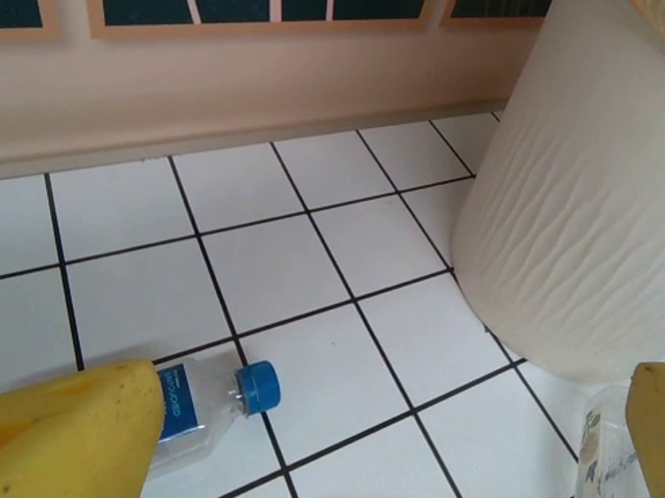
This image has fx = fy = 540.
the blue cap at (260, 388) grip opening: 2.3 centimeters
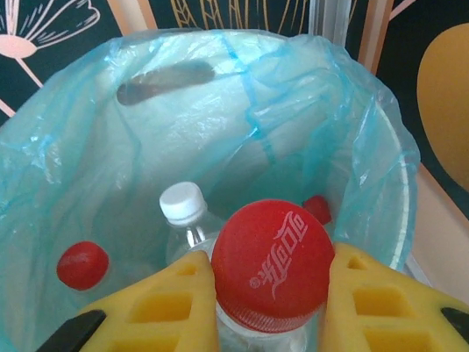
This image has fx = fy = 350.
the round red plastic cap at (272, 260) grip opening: 2.7 centimeters
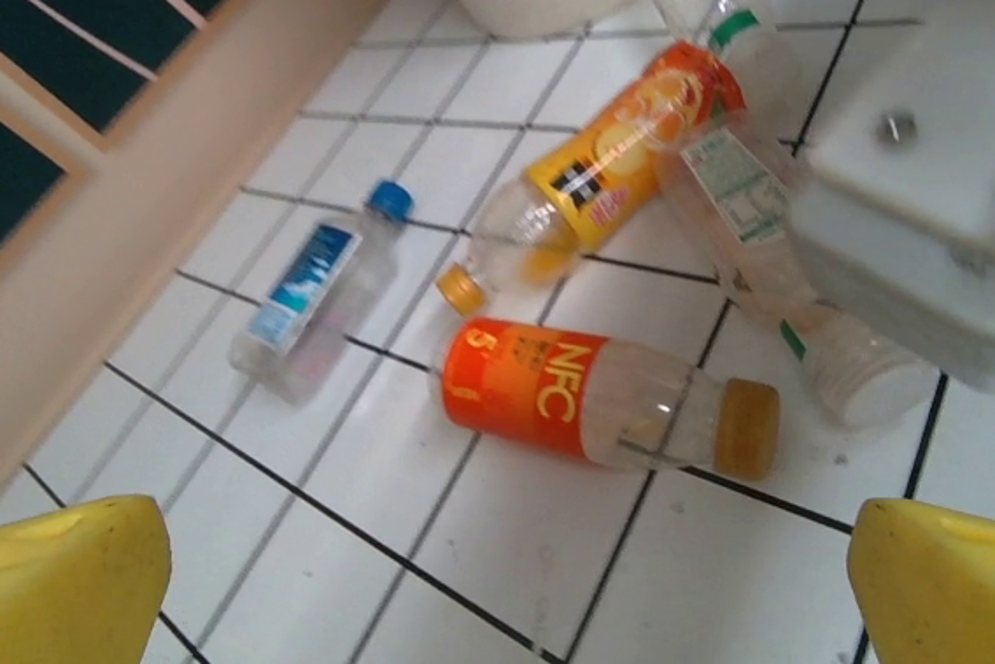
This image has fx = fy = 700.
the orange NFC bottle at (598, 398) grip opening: 5.7 centimeters
